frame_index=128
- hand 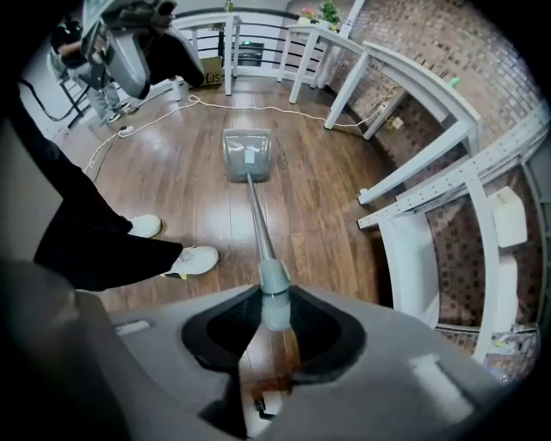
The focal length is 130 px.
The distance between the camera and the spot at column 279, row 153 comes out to 74.2 centimeters.
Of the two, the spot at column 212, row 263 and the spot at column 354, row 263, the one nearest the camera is the spot at column 212, row 263.
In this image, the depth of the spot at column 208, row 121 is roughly 74.0 centimeters.
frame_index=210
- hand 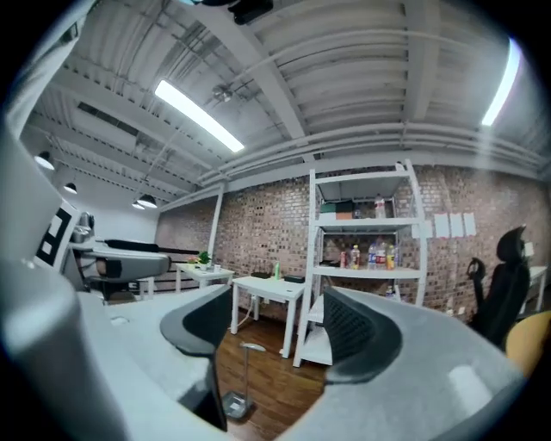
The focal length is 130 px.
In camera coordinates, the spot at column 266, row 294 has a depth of 123.9 centimeters.
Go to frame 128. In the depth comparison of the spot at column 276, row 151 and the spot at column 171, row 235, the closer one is the spot at column 171, row 235.
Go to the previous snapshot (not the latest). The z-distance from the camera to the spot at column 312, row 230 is 62.8 centimeters.
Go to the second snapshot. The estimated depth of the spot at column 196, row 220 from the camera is 321.6 centimeters.
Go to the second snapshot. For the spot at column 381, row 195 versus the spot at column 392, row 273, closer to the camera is the spot at column 392, row 273.
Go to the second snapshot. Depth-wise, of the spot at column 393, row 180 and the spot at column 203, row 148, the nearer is the spot at column 393, row 180.
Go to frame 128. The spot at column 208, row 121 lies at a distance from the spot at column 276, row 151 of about 56.8 centimeters.
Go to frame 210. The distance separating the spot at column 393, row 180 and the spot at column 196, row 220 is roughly 399.9 centimeters.
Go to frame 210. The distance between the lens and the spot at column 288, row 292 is 121.7 centimeters.
